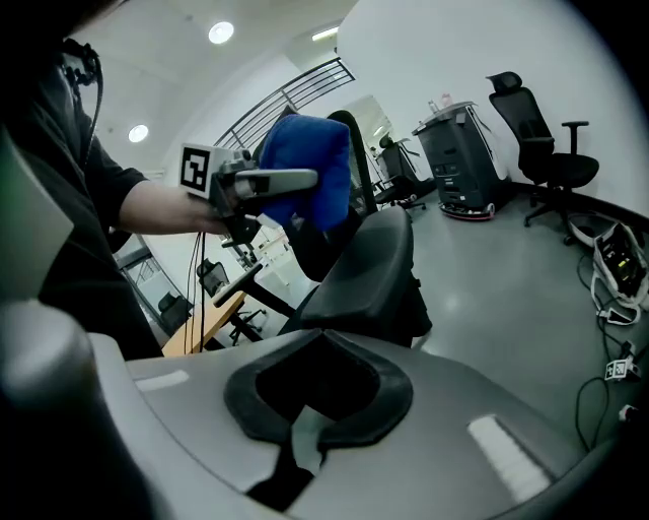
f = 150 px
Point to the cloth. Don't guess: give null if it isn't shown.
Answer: (x=315, y=148)
